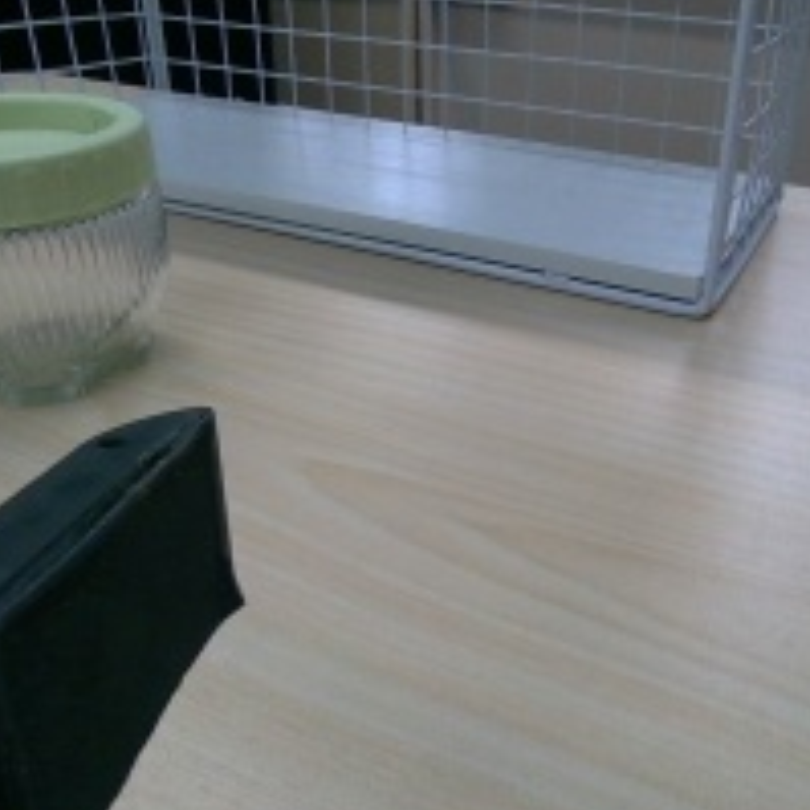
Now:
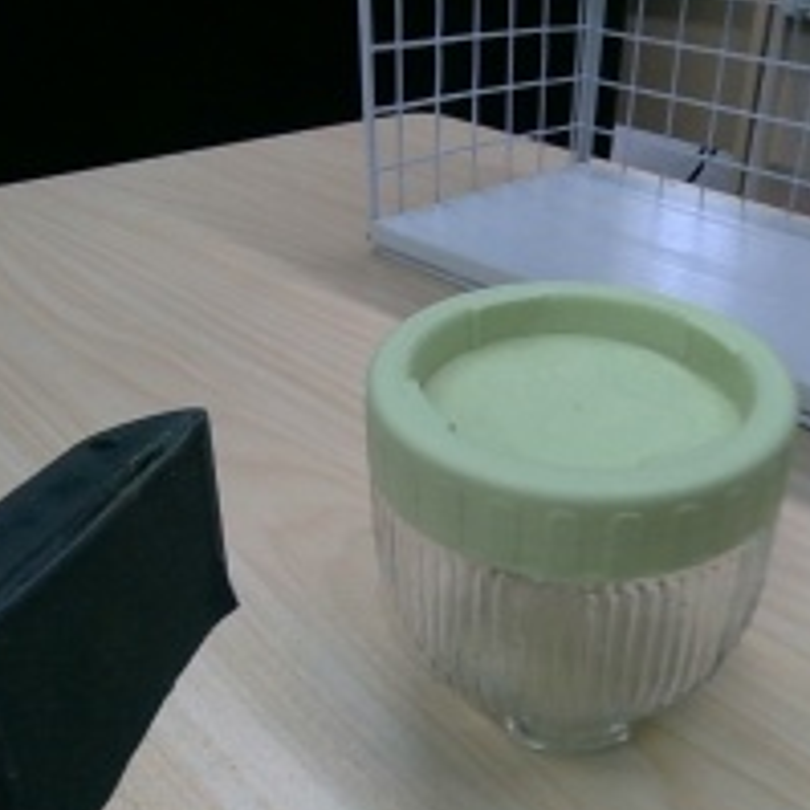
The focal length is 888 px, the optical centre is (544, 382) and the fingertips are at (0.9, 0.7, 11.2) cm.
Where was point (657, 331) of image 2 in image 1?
[69, 118]
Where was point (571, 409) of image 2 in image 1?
[3, 153]
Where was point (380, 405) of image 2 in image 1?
out of view
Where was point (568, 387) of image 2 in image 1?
out of view
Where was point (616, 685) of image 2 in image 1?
[64, 330]
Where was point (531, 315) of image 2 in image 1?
out of view
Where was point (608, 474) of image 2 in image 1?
[12, 155]
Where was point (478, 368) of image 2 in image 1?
out of view
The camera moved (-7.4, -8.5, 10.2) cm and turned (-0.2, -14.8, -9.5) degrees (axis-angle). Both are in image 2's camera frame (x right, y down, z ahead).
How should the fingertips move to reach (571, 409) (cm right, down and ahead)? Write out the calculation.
In image 1: (3, 153)
Lens distortion: small
With the camera's turn undone = (3, 153) rotated by (0.2, 14.8, 9.5) degrees = (318, 114)
Parallax in y = 114 − 409 = -295 px
Pixels from centre = 114 − 382 = -268 px
Depth = (focal length × move down − pixels from centre × move ahead) ÷ parallax = (888 × (-8.5) − (-268) × 10.2) ÷ (-295) = (-7548 − (-2733.6)) ÷ (-295) = -4814.4 ÷ (-295) = 16.3 cm
Right of the camera = (x − centre x) × depth ÷ focal length = (571 − 544) × 16.3 ÷ 888 = 0.5 cm
Down from the camera = (y − centre y) × depth ÷ focal length = (409 − 382) × 16.3 ÷ 888 = 0.5 cm
From the fingertips = (right, down, depth) − fingertips = (0.5, 0.5, 16.3) − (0.9, 0.7, 11.2) = (-0.4, -0.2, 5.1) cm
Between the fingers? no
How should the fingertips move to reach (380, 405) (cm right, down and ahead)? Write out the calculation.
In image 1: out of view, so can't triangulate
Depth by eye ≈ 15.2 cm
Right of the camera = (x − centre x) × depth ÷ focal length = (380 − 544) × 15.2 ÷ 888 = -2.8 cm
Down from the camera = (y − centre y) × depth ÷ focal length = (405 − 382) × 15.2 ÷ 888 = 0.4 cm
From the fingertips = (right, down, depth) − fingertips = (-2.8, 0.4, 15.2) − (0.9, 0.7, 11.2) = (-3.7, -0.3, 4.0) cm
Between the fingers? no
